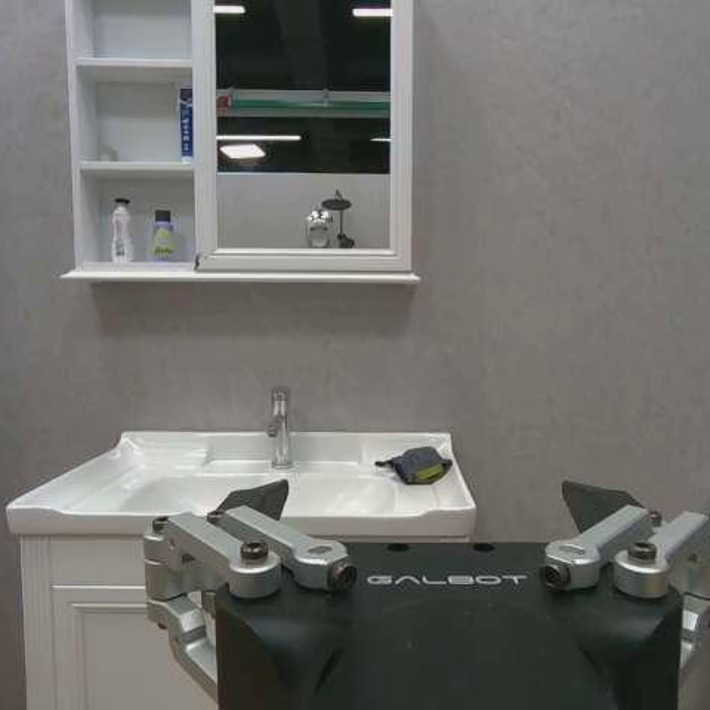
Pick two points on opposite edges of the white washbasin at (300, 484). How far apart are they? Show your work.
Physical size ≈ 79.3 cm
Edges: (48, 483), (466, 486)
Size in pixels = √((466 − 48)² + (486 − 483)²) = 418 px
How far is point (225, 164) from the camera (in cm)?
128.2
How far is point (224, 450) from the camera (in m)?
1.39
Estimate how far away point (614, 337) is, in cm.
141.8
